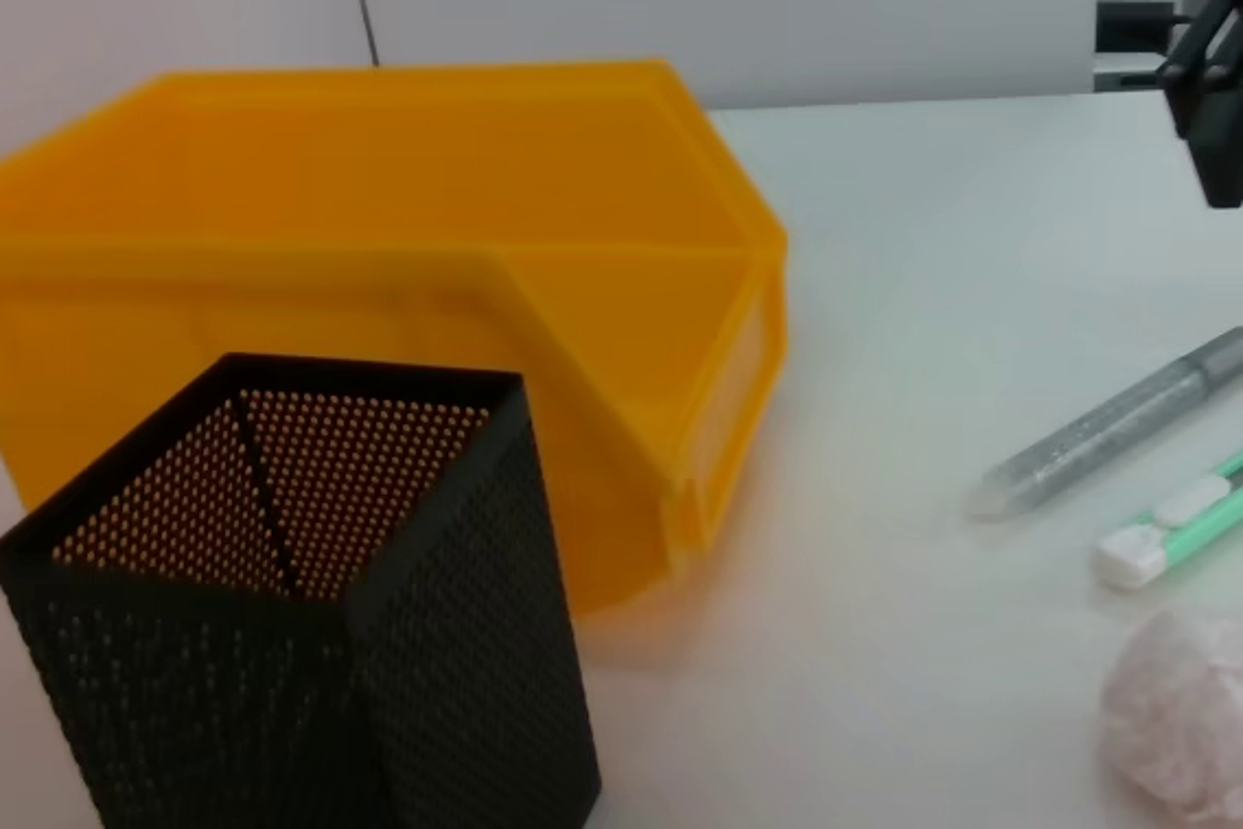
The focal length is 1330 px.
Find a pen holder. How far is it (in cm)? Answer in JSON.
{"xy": [322, 631], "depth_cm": 20.7}
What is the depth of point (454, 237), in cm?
44.8
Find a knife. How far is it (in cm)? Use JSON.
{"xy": [1239, 486], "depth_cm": 36.7}
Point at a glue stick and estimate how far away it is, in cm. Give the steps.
Position in the image: (1119, 418)
Opposite edges: (1101, 402), (1129, 449)
Apparent span = √((1129 - 1101)² + (449 - 402)²) = 55 px
Actual span ≈ 1.6 cm
Distance = focal length · actual span / apparent span = 1330 · 1.6 / 55 = 38.7 cm
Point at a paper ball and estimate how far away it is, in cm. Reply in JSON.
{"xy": [1217, 711], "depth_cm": 27.0}
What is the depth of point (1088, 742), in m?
0.302
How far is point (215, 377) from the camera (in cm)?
28.1
